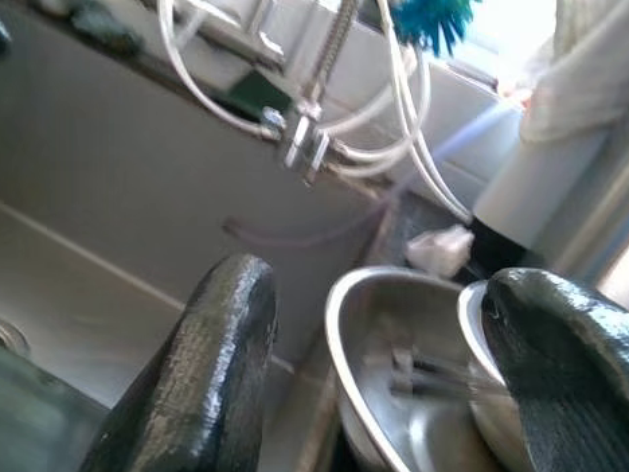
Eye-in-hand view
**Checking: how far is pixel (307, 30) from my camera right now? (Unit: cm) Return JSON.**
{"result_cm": 52.9}

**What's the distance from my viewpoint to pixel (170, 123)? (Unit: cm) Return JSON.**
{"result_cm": 53.9}

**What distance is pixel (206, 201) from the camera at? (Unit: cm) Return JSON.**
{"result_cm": 55.0}

